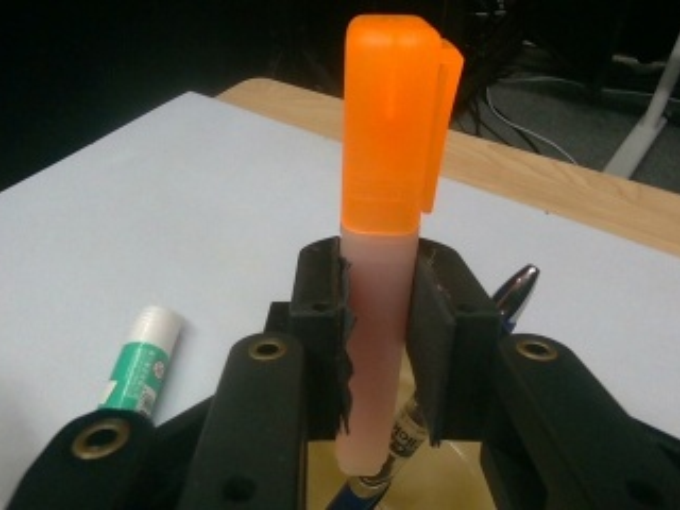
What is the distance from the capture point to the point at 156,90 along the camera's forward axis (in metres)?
1.14

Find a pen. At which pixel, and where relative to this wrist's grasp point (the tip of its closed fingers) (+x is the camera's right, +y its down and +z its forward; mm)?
[513,290], offset (36, 2, 0)

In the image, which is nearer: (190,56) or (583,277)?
(583,277)

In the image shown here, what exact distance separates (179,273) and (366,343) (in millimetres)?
242

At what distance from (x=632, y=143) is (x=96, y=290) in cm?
153.9

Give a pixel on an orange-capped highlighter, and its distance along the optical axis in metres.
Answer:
[389,160], 0.081 metres

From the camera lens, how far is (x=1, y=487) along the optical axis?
0.22 meters

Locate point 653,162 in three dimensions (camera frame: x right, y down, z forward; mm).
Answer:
(924, -273, 1377)

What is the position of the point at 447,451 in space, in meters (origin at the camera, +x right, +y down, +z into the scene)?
(0.049, 0.091, 0.214)

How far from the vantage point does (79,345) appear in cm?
27.4

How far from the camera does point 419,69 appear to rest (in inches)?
2.84

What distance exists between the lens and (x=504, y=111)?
5.396 ft

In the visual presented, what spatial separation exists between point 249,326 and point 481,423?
0.21 meters

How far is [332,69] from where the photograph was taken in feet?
4.95

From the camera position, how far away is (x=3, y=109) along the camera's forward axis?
0.87 m

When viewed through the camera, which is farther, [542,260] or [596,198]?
[596,198]

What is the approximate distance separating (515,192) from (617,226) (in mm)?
77

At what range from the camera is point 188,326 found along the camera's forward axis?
0.914 ft

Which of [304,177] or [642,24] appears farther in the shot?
[642,24]

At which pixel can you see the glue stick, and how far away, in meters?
(141,360), 0.235 meters
